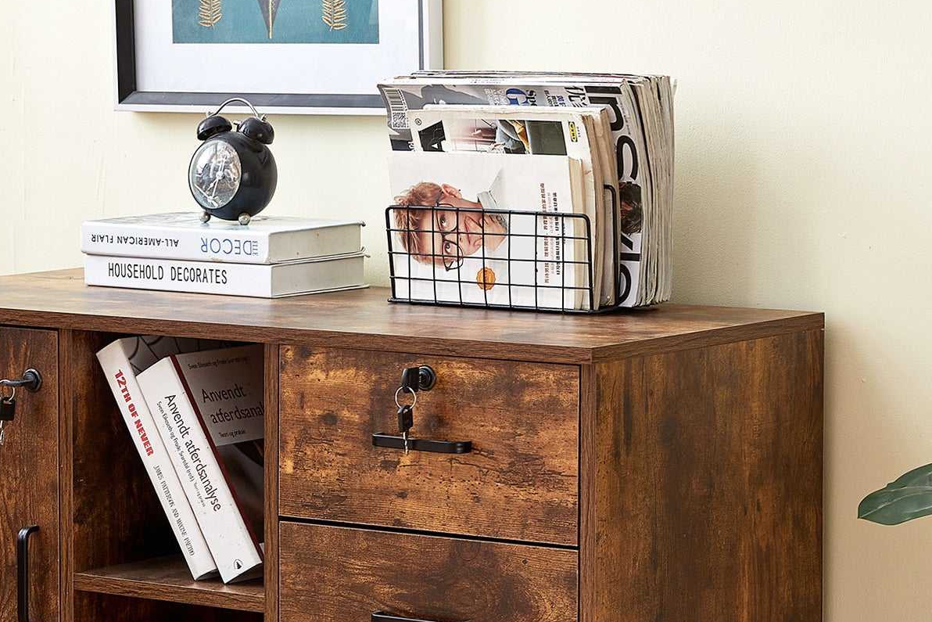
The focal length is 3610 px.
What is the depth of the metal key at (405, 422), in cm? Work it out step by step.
Edges: (410, 387), (405, 452)
Real span ≈ 6.3 cm
Span in the image = √((410 − 405)² + (452 − 387)²) = 65 px
Distance = focal length × real span ÷ span in the image = 3610 × 6.3 ÷ 65 = 349.9 cm
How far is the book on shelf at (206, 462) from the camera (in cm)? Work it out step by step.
Edges: (220, 349), (224, 582)
Real span ≈ 24.9 cm
Span in the image = √((224 − 220)² + (582 − 349)²) = 233 px
Distance = focal length × real span ÷ span in the image = 3610 × 24.9 ÷ 233 = 385.8 cm
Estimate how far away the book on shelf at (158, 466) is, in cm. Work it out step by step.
Edges: (117, 339), (216, 571)
Real span ≈ 27.2 cm
Span in the image = √((216 − 117)² + (571 − 339)²) = 252 px
Distance = focal length × real span ÷ span in the image = 3610 × 27.2 ÷ 252 = 389.7 cm
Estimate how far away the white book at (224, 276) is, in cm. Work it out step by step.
Edges: (84, 276), (364, 276)
Real span ≈ 31.5 cm
Span in the image = 364 − 84 = 280 px
Distance = focal length × real span ÷ span in the image = 3610 × 31.5 ÷ 280 = 406.1 cm
